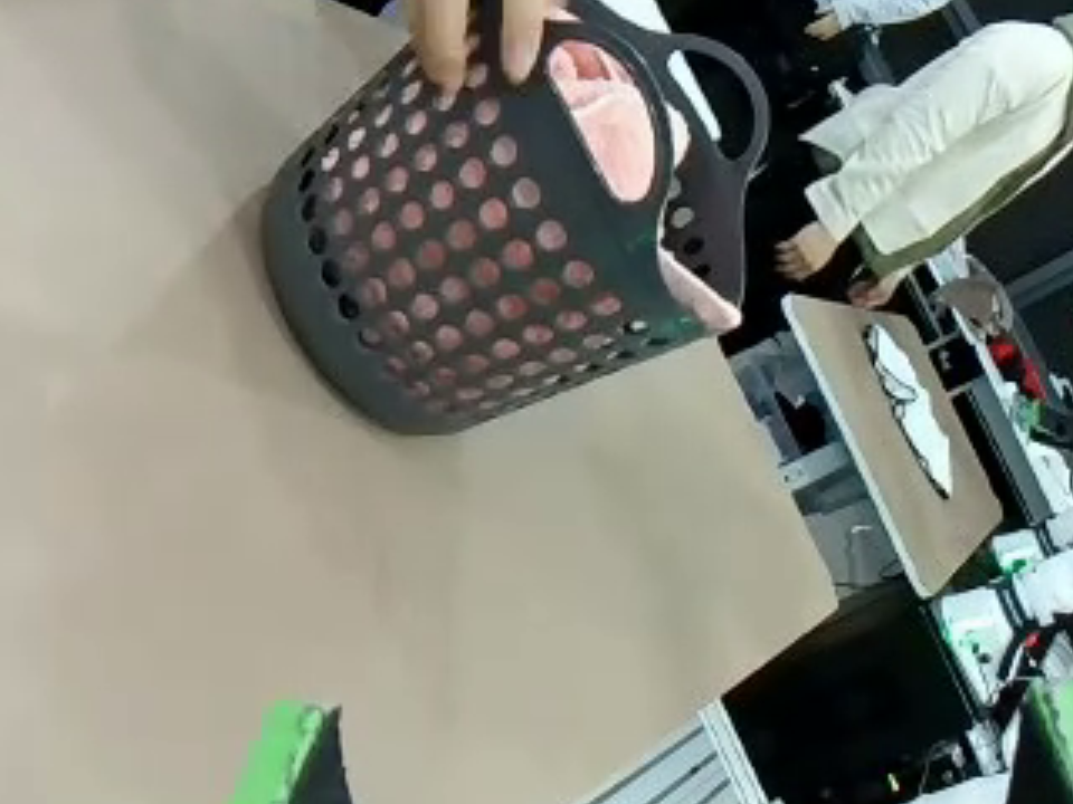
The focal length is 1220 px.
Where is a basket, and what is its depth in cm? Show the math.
Position in the image: (464, 273)
Endpoints: (470, 69), (591, 381)
Apparent size = √((591 − 470)² + (381 − 69)²) = 335 px
True size ≈ 17.1 cm
Depth = focal length × true size / apparent size = 1220 × 17.1 / 335 = 62.3 cm
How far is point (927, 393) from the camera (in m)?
2.846
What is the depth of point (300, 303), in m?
0.623
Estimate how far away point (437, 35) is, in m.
0.528
